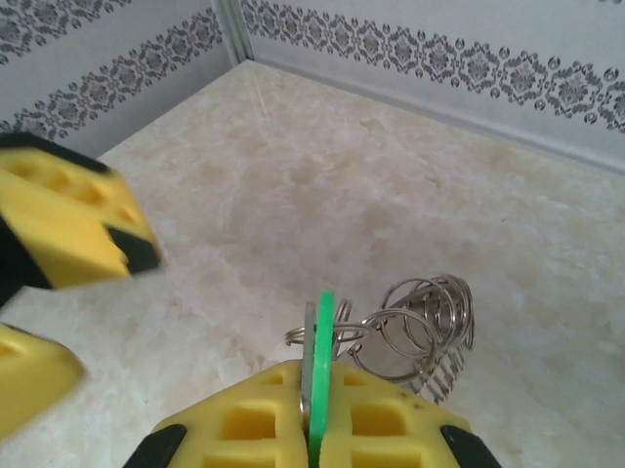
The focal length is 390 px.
Query: Which has the larger distance to the camera, the surface at column 416, row 63 or the key at column 323, row 331?
Result: the surface at column 416, row 63
Query: Which has the larger distance to the camera, the surface at column 90, row 193 or the beige table at column 293, row 166?
Result: the beige table at column 293, row 166
Query: Which has the larger distance to the camera, the surface at column 337, row 56 or the surface at column 203, row 255?
Result: the surface at column 337, row 56
Query: Which has the larger distance to the camera, the surface at column 58, row 282 or the surface at column 303, row 241?
Result: the surface at column 303, row 241
Query: What distance is the surface at column 465, row 193 from the camera at?
Result: 47.8 cm
Query: Report the point-to-point distance between the key at column 323, row 331 and the beige table at column 293, row 166.
Result: 51.5 cm
